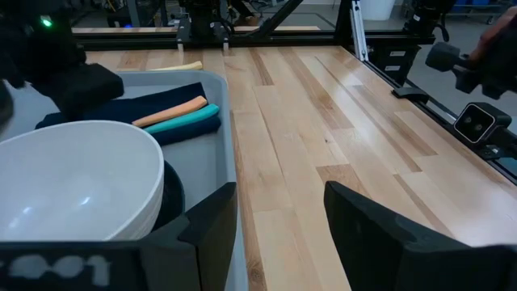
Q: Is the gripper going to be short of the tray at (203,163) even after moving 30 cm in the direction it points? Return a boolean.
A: False
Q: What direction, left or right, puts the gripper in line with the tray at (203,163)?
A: Left.
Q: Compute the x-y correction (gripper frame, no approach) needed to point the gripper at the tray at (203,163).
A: Left by 8.0 cm and down by 7.0 cm.
